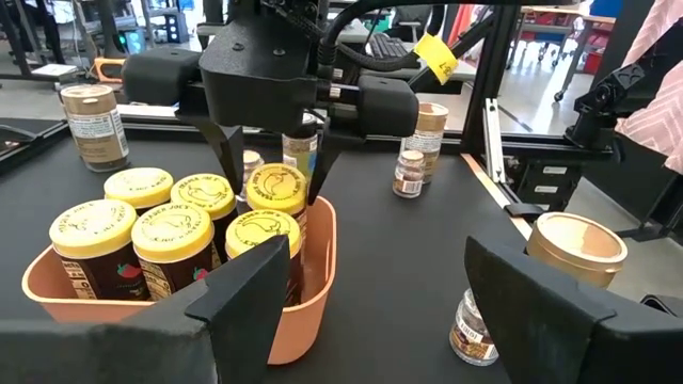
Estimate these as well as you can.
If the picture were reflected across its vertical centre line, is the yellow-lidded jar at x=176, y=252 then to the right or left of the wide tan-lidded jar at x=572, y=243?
Right.
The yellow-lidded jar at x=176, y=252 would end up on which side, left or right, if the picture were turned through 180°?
Right.
